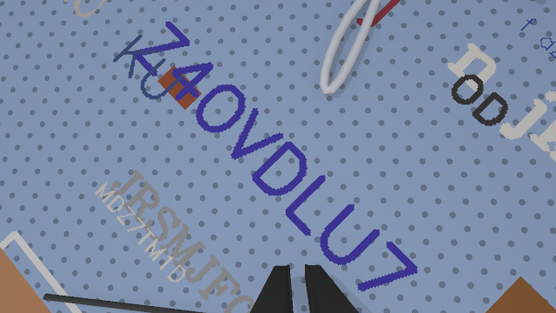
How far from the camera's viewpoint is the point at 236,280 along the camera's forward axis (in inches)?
5.89

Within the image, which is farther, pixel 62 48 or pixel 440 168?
pixel 62 48

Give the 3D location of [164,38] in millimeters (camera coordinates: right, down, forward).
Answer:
(-63, -65, 167)

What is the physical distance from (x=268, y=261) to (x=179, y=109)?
0.09m

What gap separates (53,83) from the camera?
6.63 inches

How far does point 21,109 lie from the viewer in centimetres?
16.8

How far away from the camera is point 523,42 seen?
0.505 feet

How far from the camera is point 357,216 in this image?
149 millimetres

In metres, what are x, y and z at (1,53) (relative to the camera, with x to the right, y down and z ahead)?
(-0.158, -0.059, 0.173)

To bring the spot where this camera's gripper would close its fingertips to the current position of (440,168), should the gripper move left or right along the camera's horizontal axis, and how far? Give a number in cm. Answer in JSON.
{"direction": "right", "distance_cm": 7.1}

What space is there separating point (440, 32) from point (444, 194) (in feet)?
0.27

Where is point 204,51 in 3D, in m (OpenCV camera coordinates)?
(-0.040, -0.057, 0.165)

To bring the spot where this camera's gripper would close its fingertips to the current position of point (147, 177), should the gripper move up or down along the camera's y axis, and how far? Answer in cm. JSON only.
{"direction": "up", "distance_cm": 4.1}

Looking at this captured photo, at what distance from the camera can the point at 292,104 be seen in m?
0.16

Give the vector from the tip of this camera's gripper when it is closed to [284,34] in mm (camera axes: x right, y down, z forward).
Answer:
(-5, -118, 24)

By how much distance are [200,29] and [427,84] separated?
125 mm

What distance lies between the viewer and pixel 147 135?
161 millimetres

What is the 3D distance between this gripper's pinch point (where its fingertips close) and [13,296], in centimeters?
14.8

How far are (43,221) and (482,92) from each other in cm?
23.7

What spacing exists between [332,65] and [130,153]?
11.7 centimetres

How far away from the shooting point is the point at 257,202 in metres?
0.15

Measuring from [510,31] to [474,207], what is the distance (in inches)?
3.63

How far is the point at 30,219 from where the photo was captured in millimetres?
160
